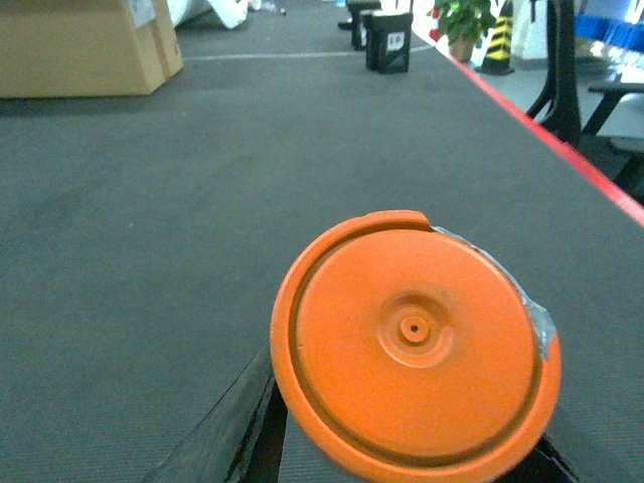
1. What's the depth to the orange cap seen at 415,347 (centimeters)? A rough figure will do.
7
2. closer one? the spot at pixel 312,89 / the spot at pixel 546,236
spot at pixel 546,236
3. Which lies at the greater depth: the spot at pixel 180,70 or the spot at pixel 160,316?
spot at pixel 180,70
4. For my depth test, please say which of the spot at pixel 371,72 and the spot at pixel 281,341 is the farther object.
spot at pixel 371,72
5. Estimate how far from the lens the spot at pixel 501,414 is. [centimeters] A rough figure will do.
6
